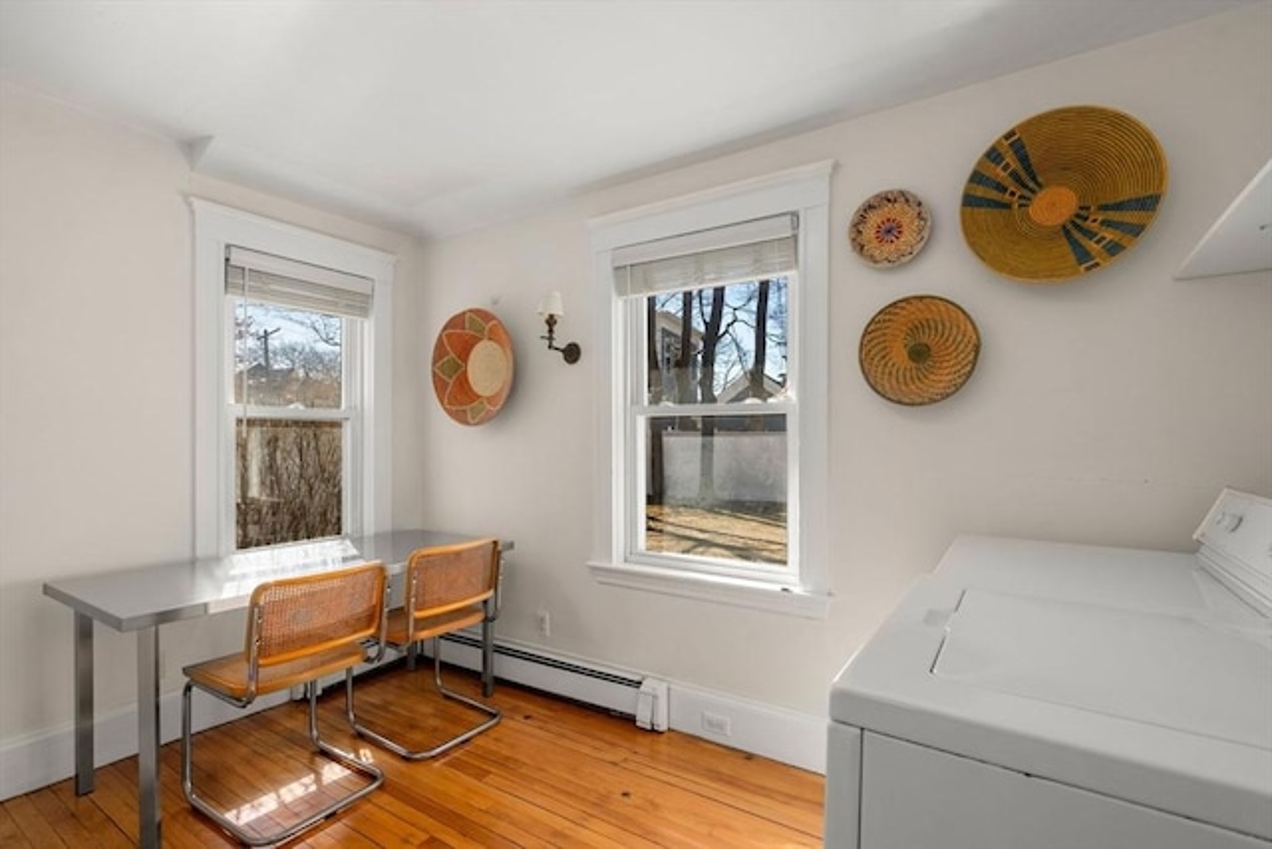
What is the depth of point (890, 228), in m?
2.000
